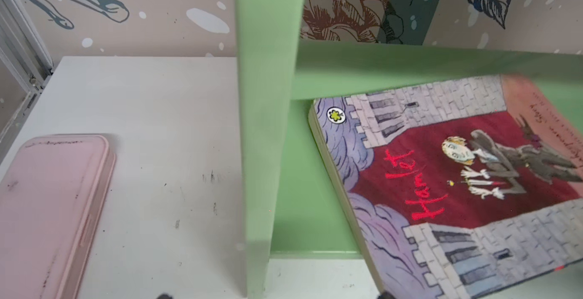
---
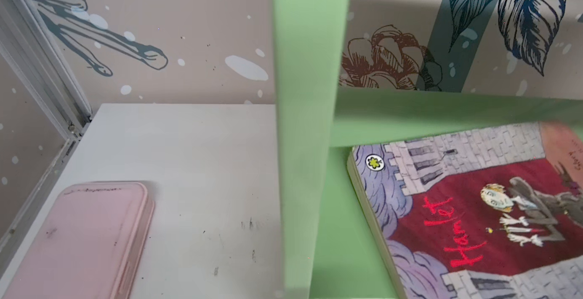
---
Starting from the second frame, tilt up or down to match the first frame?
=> down
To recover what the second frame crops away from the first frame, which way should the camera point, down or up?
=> down
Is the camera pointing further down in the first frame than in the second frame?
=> yes
